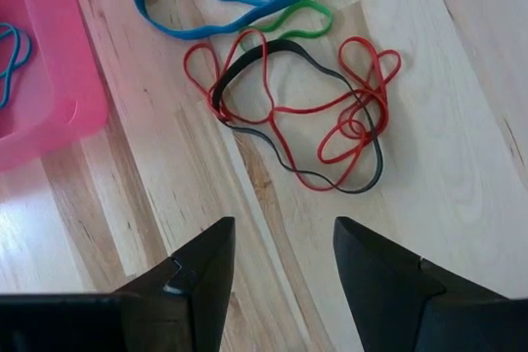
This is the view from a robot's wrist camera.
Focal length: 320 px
In which direction and by how much should the end effector translate sideways to align with the pink bin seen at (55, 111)? Give it in inches. 5.9 to the left
With 10 in more along my pointing direction, would I still be short of the black strap seen at (281, 44)? Write 1 for yes and 0 for no. 0
How far should the end effector advance along its axis to be level with the pink bin? Give it in inches. 4.5
